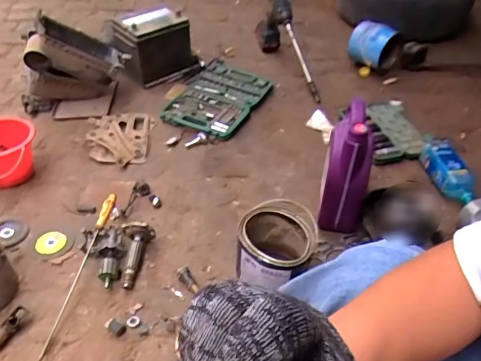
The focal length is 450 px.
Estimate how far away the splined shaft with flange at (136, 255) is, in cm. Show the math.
Endpoints: (131, 222), (131, 289)
Actual size ≈ 15.0 cm
Size in the image = 289 - 222 = 67 px
Distance from the camera = focal length · actual size / size in the image = 450 · 15.0 / 67 = 100.7 cm
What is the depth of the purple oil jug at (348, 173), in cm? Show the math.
Endpoints: (360, 98), (335, 231)
Actual size ≈ 31.9 cm
Size in the image = √((360 - 335)² + (231 - 98)²) = 135 px
Distance from the camera = focal length · actual size / size in the image = 450 · 31.9 / 135 = 106.3 cm
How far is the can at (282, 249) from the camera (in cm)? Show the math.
Endpoints: (277, 198), (276, 289)
Actual size ≈ 19.4 cm
Size in the image = √((277 - 276)² + (289 - 198)²) = 91 px
Distance from the camera = focal length · actual size / size in the image = 450 · 19.4 / 91 = 95.9 cm
